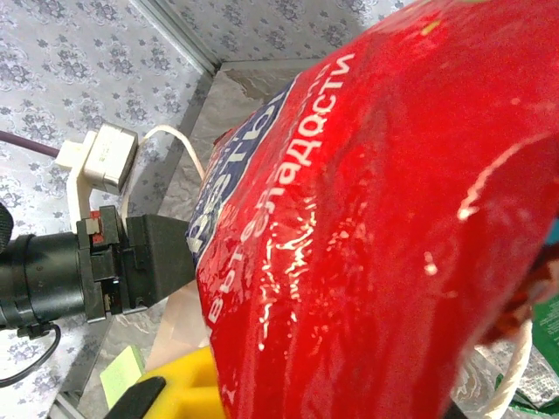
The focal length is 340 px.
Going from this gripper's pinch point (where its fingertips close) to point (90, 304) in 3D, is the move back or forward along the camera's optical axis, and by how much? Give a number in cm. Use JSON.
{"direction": "forward", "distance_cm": 9.4}

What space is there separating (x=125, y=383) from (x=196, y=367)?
59.7cm

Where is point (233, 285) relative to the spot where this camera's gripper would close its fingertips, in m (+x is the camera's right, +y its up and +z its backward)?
(-0.010, 0.020, 0.026)

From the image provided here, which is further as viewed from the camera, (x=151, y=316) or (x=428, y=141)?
(x=151, y=316)

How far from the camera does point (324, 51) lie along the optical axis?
1.989 ft

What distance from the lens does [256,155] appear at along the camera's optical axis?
8.8cm

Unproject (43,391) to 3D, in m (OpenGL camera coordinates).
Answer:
(-0.432, -0.331, -0.615)

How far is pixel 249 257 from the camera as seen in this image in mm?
66

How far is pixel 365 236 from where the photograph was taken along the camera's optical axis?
59 mm

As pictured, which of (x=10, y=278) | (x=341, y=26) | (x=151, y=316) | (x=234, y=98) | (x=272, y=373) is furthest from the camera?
(x=234, y=98)

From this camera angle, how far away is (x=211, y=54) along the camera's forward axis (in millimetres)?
738

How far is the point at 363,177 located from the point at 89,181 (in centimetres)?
22.2

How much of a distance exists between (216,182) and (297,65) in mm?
586

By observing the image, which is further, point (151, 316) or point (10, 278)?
point (151, 316)

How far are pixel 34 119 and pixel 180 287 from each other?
472 millimetres

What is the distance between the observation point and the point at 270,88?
63.9cm

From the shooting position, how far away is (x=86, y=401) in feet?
1.953

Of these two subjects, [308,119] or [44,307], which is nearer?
[308,119]

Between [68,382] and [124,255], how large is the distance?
0.602 meters

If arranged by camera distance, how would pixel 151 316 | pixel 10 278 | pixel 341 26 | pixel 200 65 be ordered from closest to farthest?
pixel 10 278 < pixel 341 26 < pixel 151 316 < pixel 200 65

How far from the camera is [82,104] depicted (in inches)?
22.58

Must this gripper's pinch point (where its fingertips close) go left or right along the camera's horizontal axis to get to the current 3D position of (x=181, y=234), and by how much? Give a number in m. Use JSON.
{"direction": "left", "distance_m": 0.069}

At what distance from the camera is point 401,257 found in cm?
5.7

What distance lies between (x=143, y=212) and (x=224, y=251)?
696 millimetres

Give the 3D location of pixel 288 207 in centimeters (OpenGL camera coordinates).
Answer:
(0.2, 0.1, -6.5)

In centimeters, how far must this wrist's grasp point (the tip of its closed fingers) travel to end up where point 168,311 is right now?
16.6

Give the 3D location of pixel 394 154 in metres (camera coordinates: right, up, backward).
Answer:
(0.021, 0.010, -0.062)
